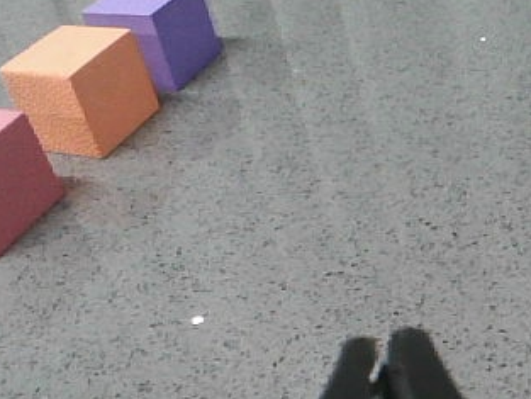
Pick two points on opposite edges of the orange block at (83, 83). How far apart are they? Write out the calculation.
True size: about 8.5 cm
Edge pixels: (50, 32), (122, 142)
Size in the image = sqrt((122 - 50)^2 + (142 - 32)^2) = 131 px
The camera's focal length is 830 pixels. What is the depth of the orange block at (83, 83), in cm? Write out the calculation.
Distance from the camera = focal length * true size / size in the image = 830 * 8.5 / 131 = 53.9 cm
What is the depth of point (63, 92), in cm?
50.2
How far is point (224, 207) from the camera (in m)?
0.462
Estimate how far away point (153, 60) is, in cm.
57.5
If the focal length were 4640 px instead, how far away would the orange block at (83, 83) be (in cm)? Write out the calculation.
Distance from the camera = focal length * true size / size in the image = 4640 * 8.5 / 131 = 301.1 cm
